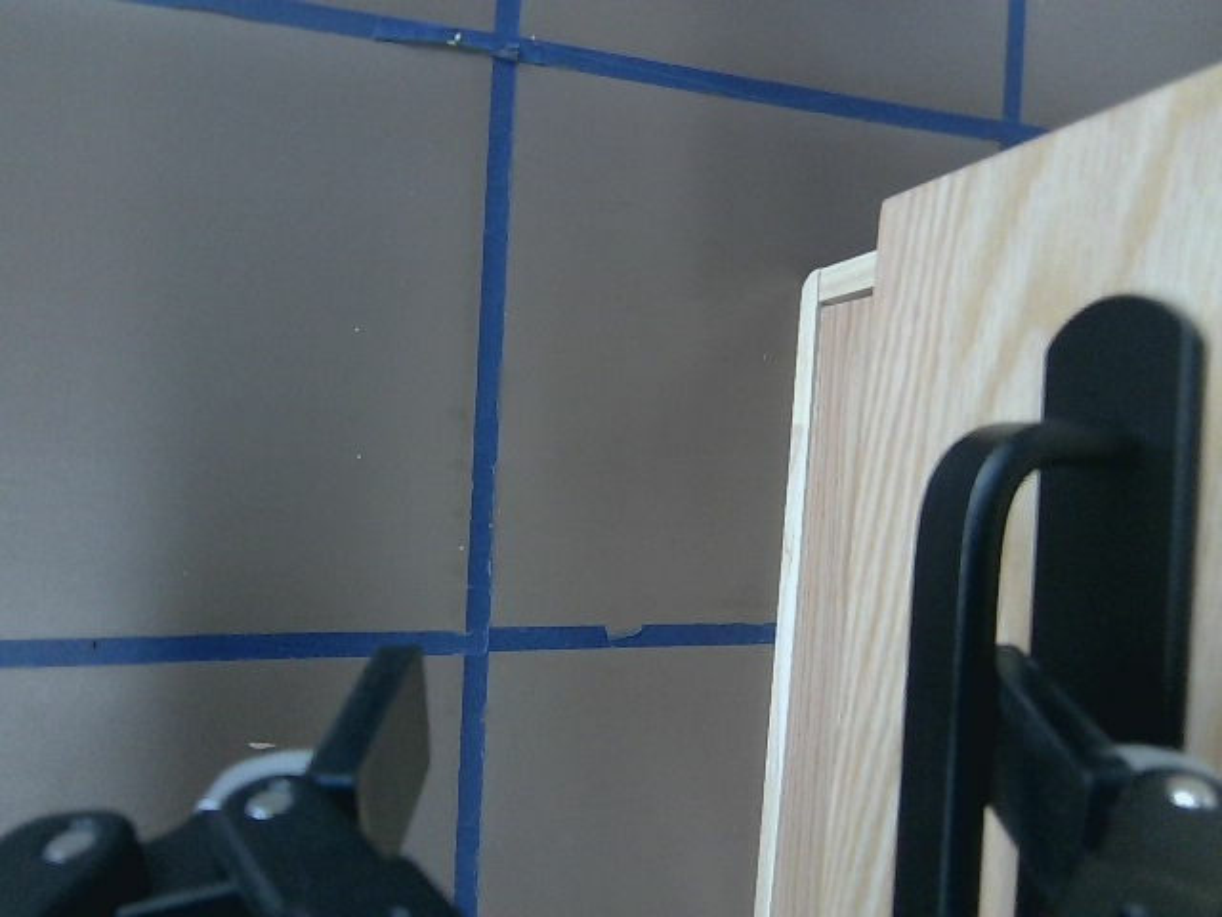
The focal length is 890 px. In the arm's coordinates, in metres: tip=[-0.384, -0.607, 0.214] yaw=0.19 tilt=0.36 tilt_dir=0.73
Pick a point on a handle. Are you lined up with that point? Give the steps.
Handle: at (955, 633)
Where the gripper would land: (507, 539)
Offset right in the image: about 0.030 m
Offset up in the image: about 0.012 m (measured parallel to the ground, though from here the point appears below the landing spot)
Image right, in the arm's axes = (cos(yaw), sin(yaw)) = (cos(0.19), sin(0.19)) = (0.982, 0.189)
Image up, in the arm's axes = (-sin(yaw), cos(yaw)) = (-0.189, 0.982)
Move = offset right * image right + offset up * image up = 0.030 * (0.982, 0.189) + 0.012 * (-0.189, 0.982) = (0.027, 0.017) m
Target = tip + move = (-0.384, -0.607) + (0.027, 0.017) = (-0.357, -0.590) m
Length of the move = sqrt(0.027^2 + 0.017^2) = 0.032 m
Lined up (within 0.02 m)? 0.032 >= 0.02, so no
